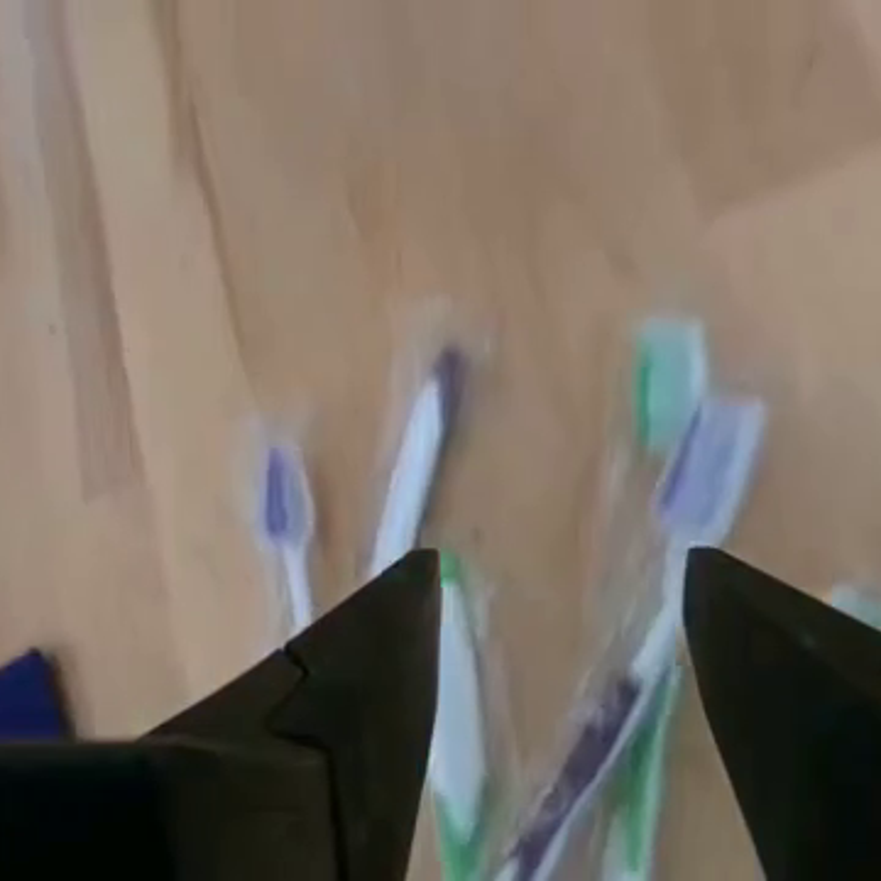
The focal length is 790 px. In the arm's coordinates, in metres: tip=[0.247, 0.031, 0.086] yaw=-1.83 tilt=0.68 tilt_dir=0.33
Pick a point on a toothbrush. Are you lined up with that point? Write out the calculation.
Toothbrush: pixel (706, 480)
Going straight down, the gripper lands at: (677, 583)
Offset right in the picture: about 0.008 m
Offset up in the picture: about 0.023 m
Picture right, in the arm's axes = (cos(yaw), sin(yaw)) = (cos(-1.83), sin(-1.83)) = (-0.256, -0.967)
Picture up, in the arm's axes = (-sin(yaw), cos(yaw)) = (0.967, -0.256)
Move = offset right * picture right + offset up * picture up = 0.008 * (-0.256, -0.967) + 0.023 * (0.967, -0.256) = (0.020, -0.014) m
Target = tip + move = (0.247, 0.031) + (0.020, -0.014) = (0.267, 0.017) m
Distance to move = sqrt(0.020^2 + (-0.014)^2) = 0.024 m
Lined up (within 0.02 m)? 0.024 >= 0.02, so no
